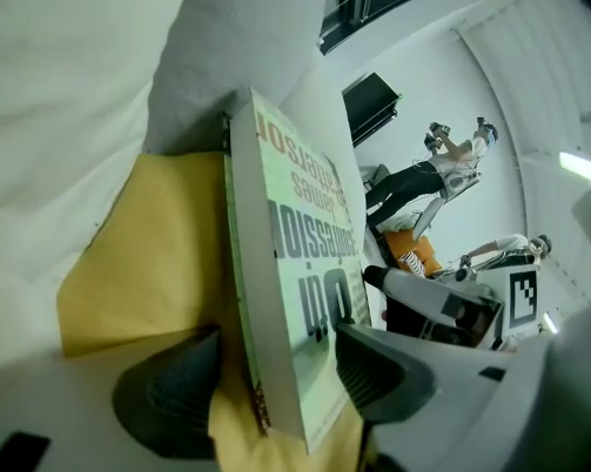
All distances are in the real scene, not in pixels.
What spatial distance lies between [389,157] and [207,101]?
242.9 cm

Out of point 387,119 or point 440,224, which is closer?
point 387,119

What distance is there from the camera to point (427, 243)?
87.69 inches

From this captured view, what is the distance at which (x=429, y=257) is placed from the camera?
90.41 inches

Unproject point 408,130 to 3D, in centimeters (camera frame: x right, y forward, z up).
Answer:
(137.5, 178.0, 125.8)

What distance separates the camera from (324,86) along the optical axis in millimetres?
224

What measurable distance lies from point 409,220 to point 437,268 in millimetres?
981

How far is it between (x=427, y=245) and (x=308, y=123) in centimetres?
275.6

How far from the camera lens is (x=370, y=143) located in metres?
1.97

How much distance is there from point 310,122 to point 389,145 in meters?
2.25

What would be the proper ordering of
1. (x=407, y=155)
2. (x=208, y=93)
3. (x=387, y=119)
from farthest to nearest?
(x=407, y=155), (x=387, y=119), (x=208, y=93)

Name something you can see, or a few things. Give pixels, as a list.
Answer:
- book [308,255]

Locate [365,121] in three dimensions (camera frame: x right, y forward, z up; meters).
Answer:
(0.662, 1.420, 1.047)

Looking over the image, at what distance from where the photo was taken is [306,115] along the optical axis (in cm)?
21.7

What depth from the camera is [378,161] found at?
6.728 feet

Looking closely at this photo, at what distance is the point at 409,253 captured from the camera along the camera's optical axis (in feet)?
6.64

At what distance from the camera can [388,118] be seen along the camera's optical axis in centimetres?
151.2
